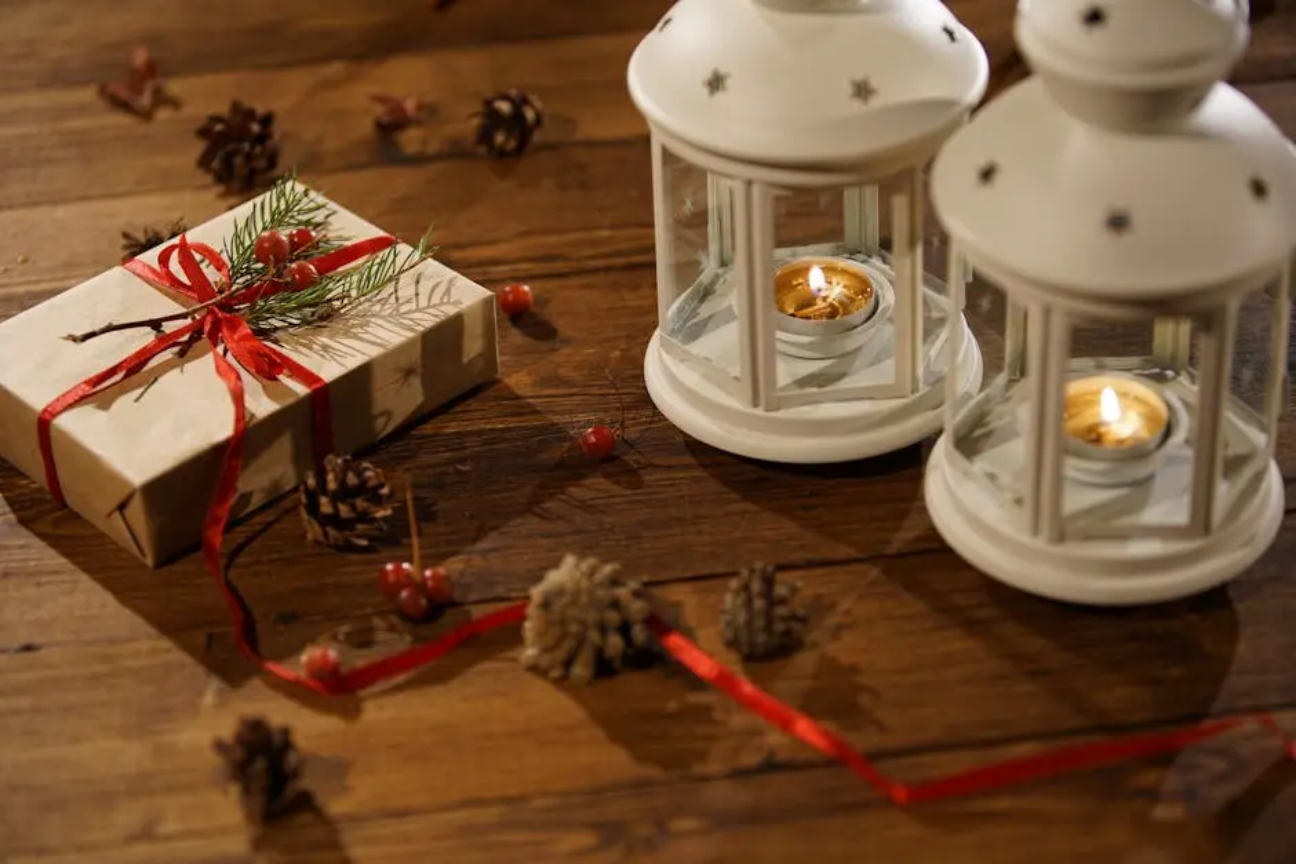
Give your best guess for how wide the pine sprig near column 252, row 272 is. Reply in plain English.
The breadth of the pine sprig near column 252, row 272 is about 0.053 m.
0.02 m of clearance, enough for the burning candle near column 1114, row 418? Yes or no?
No.
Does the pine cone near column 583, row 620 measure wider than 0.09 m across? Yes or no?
No.
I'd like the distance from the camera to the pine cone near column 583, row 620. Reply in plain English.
The pine cone near column 583, row 620 sits 0.962 m from the camera.
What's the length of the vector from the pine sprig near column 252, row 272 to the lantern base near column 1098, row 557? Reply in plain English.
The distance of the pine sprig near column 252, row 272 from the lantern base near column 1098, row 557 is about 0.346 m.
